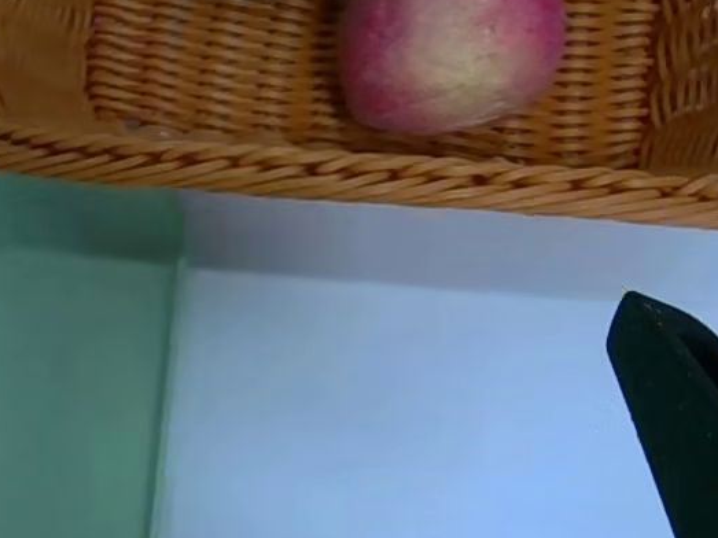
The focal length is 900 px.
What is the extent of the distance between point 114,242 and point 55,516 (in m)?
0.12

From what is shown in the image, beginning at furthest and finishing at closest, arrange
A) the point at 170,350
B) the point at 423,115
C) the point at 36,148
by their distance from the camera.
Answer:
the point at 170,350 → the point at 423,115 → the point at 36,148

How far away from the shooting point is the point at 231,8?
37.9 centimetres

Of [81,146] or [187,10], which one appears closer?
[81,146]

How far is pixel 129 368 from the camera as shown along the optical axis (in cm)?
35.2

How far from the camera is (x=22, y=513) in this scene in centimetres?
33.0

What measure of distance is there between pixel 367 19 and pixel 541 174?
0.275ft

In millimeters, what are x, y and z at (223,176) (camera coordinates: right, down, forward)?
(-43, -29, 281)

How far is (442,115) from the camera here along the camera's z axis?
0.33 meters

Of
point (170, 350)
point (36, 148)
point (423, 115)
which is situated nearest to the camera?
point (36, 148)

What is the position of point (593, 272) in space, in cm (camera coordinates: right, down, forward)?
(9.2, 0.3, 38.9)

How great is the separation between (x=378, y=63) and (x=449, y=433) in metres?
0.14

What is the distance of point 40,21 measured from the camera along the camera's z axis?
0.34m

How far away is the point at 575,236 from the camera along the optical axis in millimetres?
393

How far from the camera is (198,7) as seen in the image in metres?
0.38

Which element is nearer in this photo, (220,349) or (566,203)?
(566,203)

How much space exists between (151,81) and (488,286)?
16.1cm

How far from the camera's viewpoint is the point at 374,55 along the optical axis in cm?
32.0

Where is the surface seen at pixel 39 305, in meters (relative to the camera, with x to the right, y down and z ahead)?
(-0.132, 0.014, 0.355)

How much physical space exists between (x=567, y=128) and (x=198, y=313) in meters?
0.16

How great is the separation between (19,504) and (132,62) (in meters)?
0.19

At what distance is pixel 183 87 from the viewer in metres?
0.37
